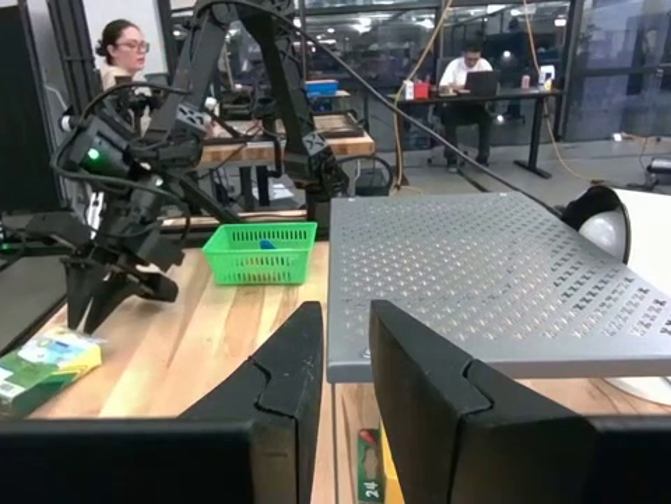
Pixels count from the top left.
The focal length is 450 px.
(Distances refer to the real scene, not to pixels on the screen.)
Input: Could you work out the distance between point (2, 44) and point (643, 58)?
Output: ~4900 mm
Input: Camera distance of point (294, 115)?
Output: ~690 mm
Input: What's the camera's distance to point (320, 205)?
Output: ~760 mm
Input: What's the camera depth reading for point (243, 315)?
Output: ~556 mm
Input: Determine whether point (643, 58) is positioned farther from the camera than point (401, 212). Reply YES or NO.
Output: YES
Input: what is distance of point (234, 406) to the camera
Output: ~60 mm
